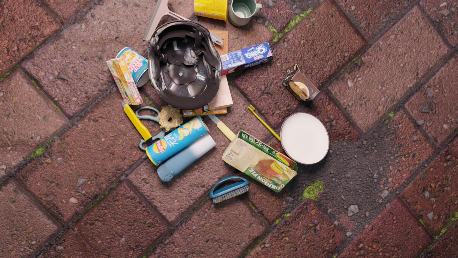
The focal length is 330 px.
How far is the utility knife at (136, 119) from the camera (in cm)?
110.1
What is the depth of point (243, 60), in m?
1.101
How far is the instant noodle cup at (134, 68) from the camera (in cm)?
108.4
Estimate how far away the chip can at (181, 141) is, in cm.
109.1
